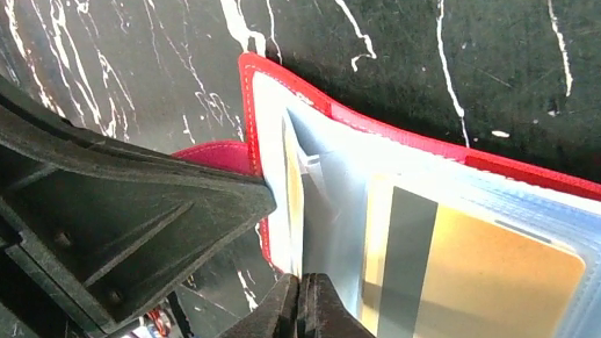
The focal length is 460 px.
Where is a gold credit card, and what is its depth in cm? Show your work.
Pixel: (455, 275)
Edges: (365, 253), (558, 322)
Apparent span = √((558 - 365)² + (322 - 253)²) = 205 px
Physical span ≈ 6.3 cm
Distance = focal length × physical span / apparent span = 460 × 6.3 / 205 = 14.1 cm
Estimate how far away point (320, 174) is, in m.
0.145
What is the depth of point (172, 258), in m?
0.182
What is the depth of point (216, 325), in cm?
35.8
